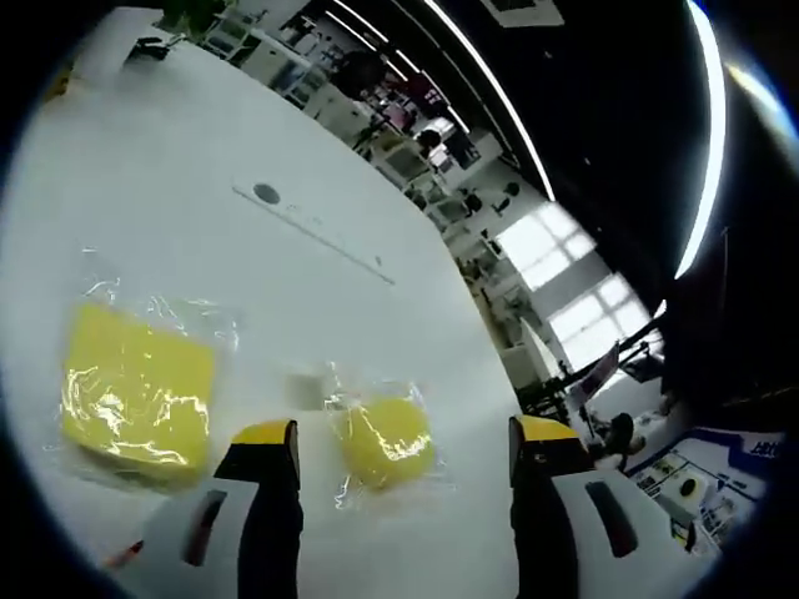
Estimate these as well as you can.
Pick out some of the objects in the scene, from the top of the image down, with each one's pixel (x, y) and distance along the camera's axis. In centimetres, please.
- window: [542, 245], 493.6 cm
- window: [609, 313], 368.1 cm
- yellow sponge in plastic: [386, 443], 17.8 cm

